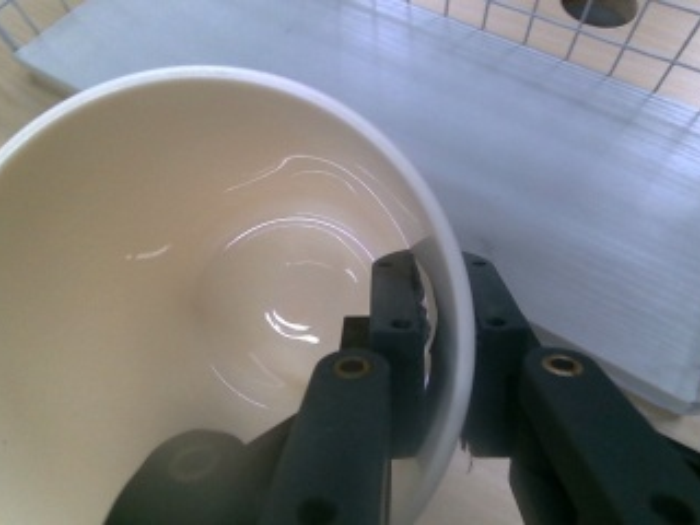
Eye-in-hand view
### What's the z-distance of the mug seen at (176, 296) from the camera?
It's roughly 17.2 cm from the lens.

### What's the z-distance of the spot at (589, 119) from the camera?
It's roughly 23.7 cm from the lens.

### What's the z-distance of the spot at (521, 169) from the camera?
It's roughly 22.5 cm from the lens.

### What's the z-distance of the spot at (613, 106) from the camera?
It's roughly 24.0 cm from the lens.

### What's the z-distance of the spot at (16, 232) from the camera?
It's roughly 11.1 cm from the lens.

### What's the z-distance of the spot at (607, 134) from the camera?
It's roughly 23.1 cm from the lens.

